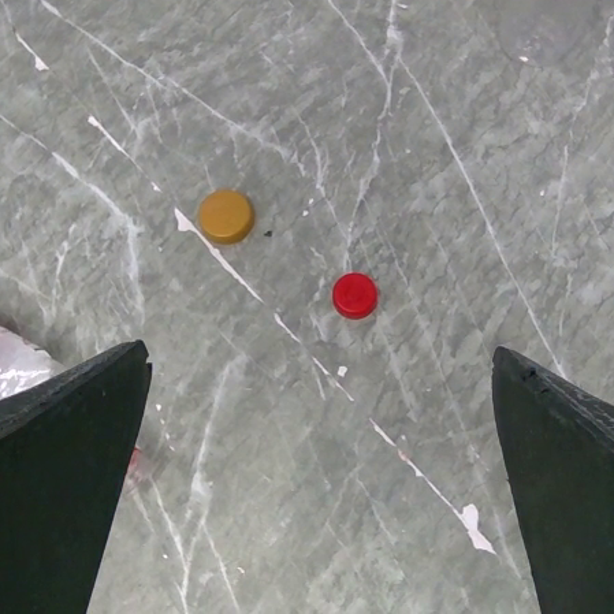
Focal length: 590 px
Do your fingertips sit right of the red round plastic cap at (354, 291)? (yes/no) no
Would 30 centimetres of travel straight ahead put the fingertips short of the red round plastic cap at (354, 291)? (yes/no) no
